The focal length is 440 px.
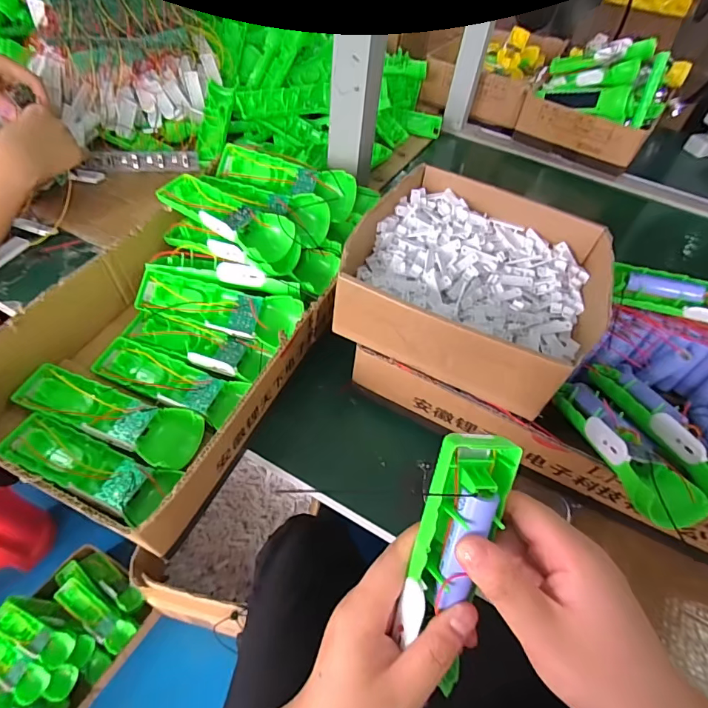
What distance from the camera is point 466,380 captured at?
1.171 feet

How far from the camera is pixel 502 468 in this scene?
0.22 meters

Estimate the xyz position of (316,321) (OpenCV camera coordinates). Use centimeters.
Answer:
(-3.7, -3.2, 42.8)

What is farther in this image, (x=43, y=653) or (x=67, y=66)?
(x=43, y=653)

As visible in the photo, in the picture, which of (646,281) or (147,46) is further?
(147,46)

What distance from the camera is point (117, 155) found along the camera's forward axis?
0.64 m

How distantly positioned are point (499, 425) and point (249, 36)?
2.634ft

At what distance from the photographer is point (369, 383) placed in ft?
1.35

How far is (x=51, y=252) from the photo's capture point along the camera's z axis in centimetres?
53.7

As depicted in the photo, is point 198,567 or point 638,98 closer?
point 638,98

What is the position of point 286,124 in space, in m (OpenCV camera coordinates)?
(-0.109, -0.371, 0.703)

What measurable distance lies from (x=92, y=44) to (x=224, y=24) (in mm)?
239

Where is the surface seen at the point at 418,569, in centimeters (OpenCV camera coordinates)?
(3.3, 11.0, 22.3)

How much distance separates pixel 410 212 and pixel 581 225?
0.535 feet

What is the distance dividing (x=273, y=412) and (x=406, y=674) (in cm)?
25.5

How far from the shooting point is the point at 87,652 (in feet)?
2.69

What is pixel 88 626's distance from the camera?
0.82 m

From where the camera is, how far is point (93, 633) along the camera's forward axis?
0.82 meters

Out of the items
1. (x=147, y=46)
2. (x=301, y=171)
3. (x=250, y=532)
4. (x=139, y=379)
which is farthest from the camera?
(x=250, y=532)

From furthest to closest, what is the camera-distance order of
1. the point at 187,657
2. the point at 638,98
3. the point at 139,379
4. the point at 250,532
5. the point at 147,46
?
1. the point at 250,532
2. the point at 187,657
3. the point at 638,98
4. the point at 147,46
5. the point at 139,379

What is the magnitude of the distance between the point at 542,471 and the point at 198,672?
2.583 feet

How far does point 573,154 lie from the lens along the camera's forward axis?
2.567 ft

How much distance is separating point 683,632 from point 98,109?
925mm
